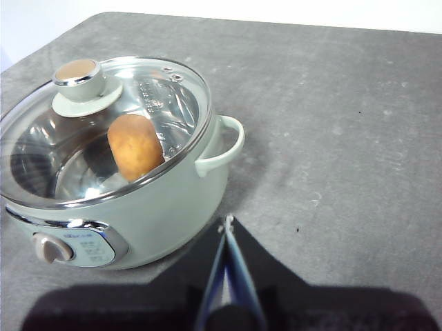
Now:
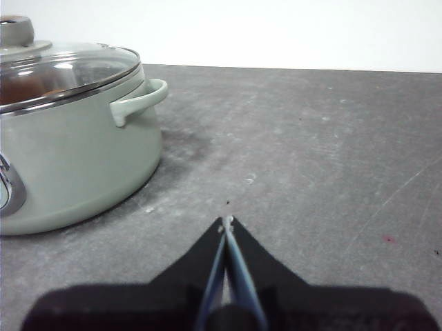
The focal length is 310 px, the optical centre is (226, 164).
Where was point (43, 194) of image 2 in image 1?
[142, 246]
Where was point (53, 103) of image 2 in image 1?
[151, 178]
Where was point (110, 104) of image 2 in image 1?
[195, 162]
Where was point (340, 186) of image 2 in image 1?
[408, 214]
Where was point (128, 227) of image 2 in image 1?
hidden
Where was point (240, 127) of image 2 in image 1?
[296, 123]
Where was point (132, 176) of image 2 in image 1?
[209, 210]
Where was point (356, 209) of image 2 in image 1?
[425, 245]
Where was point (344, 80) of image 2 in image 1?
[405, 49]
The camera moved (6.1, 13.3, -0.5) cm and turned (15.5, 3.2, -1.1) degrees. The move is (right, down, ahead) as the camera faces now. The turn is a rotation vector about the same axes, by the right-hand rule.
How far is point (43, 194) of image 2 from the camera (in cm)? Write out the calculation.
Same point in image 1: (142, 246)
Lens distortion: small
Corrected for the turn = (142, 246) rotated by (-15.5, -3.2, 1.1) degrees = (109, 346)
Shift in y = 346 - 194 = 152 px
Pixels from centre = 346 - 164 = 182 px
Depth = (focal length * move down - pixels from centre * move ahead) / shift = (310 * 13.3 - 182 * (-0.5)) / 152 = (4123 - (-91)) / 152 = 4214 / 152 = 27.7 cm
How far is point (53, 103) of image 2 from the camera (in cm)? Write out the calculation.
Same point in image 1: (151, 178)
Lens distortion: small
Corrected for the turn = (151, 178) rotated by (-15.5, -3.2, 1.1) degrees = (127, 264)
Shift in y = 264 - 103 = 161 px
Pixels from centre = 264 - 164 = 100 px
Depth = (focal length * move down - pixels from centre * move ahead) / shift = (310 * 13.3 - 100 * (-0.5)) / 161 = (4123 - (-50)) / 161 = 4173 / 161 = 25.9 cm
